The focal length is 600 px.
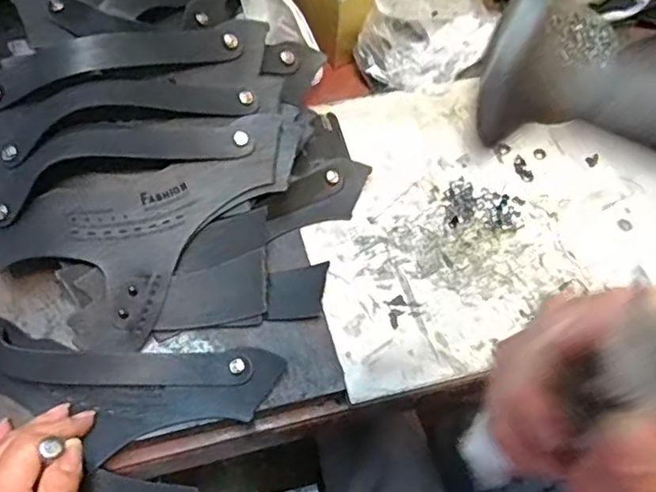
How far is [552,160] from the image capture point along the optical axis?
56.4cm

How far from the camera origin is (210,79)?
480 mm

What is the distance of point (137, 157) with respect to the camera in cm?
44.3

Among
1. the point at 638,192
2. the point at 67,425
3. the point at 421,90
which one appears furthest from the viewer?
the point at 421,90

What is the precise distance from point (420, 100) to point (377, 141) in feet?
0.223

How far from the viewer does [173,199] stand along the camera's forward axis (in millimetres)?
451

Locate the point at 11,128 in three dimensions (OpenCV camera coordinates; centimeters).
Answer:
(-23.0, -8.5, 43.8)

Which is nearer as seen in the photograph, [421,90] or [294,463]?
[421,90]

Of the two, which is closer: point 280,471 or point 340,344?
point 340,344

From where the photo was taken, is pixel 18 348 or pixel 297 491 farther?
pixel 297 491

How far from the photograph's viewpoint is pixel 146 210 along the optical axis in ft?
1.465

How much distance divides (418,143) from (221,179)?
0.658ft

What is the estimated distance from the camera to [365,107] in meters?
0.590

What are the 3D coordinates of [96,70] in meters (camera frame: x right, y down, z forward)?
(-0.171, -0.130, 0.451)

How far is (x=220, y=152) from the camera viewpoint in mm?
461

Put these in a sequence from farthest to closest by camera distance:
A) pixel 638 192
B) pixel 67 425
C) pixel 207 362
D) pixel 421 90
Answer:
1. pixel 421 90
2. pixel 638 192
3. pixel 207 362
4. pixel 67 425

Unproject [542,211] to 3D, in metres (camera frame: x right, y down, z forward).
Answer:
(0.189, -0.030, 0.533)

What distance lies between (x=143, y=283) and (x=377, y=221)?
20.1cm

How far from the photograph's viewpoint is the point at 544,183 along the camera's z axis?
0.552m

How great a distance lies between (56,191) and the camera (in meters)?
0.432

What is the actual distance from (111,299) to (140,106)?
0.144 meters

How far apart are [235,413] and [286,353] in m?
0.060

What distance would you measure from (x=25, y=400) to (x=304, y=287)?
0.218 m
